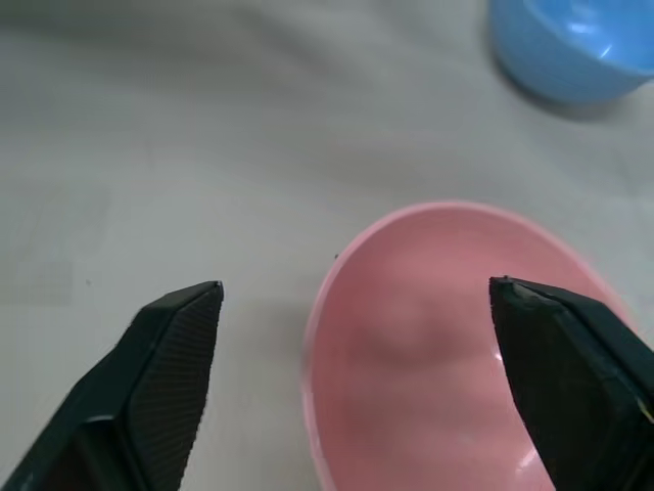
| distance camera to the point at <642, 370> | 6 centimetres. |
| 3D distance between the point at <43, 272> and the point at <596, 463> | 20 centimetres. |
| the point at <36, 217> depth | 18 centimetres. |
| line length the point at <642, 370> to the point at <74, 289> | 19 centimetres. |
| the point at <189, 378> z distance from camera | 8 centimetres. |
